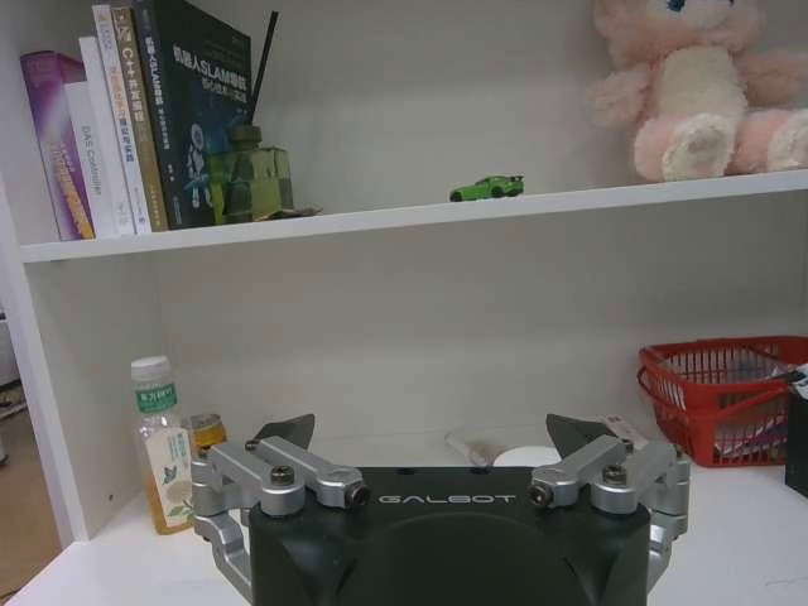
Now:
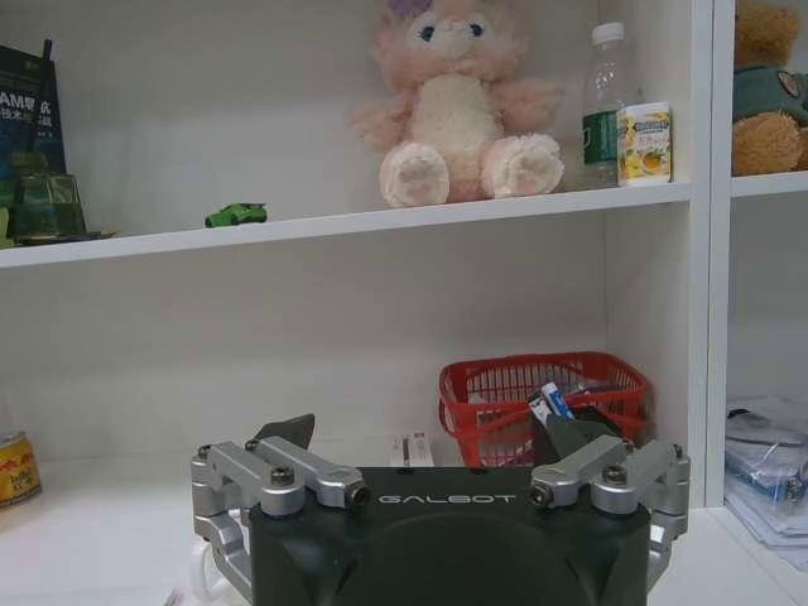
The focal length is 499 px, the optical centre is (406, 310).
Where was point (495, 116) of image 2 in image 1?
[743, 89]
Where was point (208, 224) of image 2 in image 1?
[456, 197]
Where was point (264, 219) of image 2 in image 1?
[519, 192]
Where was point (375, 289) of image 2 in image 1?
[566, 271]
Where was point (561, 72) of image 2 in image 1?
[778, 47]
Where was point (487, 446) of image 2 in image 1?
[725, 428]
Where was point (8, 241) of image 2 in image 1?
[223, 218]
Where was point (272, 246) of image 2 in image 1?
[463, 227]
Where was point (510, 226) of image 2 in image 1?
[710, 207]
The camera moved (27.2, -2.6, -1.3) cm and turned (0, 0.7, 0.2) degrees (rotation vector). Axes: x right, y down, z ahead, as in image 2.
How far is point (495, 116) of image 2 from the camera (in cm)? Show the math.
Same point in image 1: (743, 89)
Lens distortion: small
Corrected for the turn = (743, 89) rotated by (0, -0.7, -0.2) degrees = (733, 90)
Shift in x = 733 - 495 = 238 px
Pixels from centre = 733 - 406 = 327 px
Depth = (focal length * move right - pixels from centre * move ahead) / shift = (499 * 27.2 - 327 * (-1.3)) / 238 = (13572.8 - (-425.1)) / 238 = 13997.9 / 238 = 58.8 cm
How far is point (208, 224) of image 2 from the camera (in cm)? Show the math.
Same point in image 1: (456, 197)
Lens distortion: small
Corrected for the turn = (456, 197) rotated by (0, -0.7, -0.2) degrees = (449, 197)
Shift in x = 449 - 208 = 241 px
Pixels from centre = 449 - 406 = 43 px
Depth = (focal length * move right - pixels from centre * move ahead) / shift = (499 * 27.2 - 43 * (-1.3)) / 241 = (13572.8 - (-55.9)) / 241 = 13628.7 / 241 = 56.6 cm
